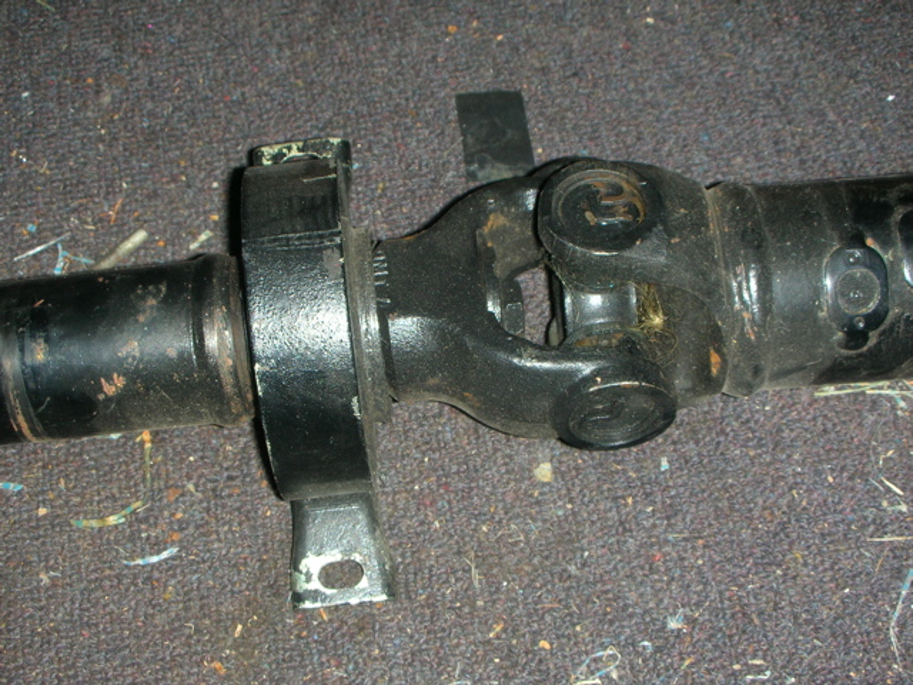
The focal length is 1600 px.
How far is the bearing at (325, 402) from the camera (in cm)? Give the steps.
Edge pixels: (289, 143), (334, 605)
Physical span ≈ 14.5 cm
Span in the image = sqrt((334 - 289)^2 + (605 - 143)^2) = 464 px
Distance from the camera = focal length * physical span / span in the image = 1600 * 14.5 / 464 = 50.0 cm
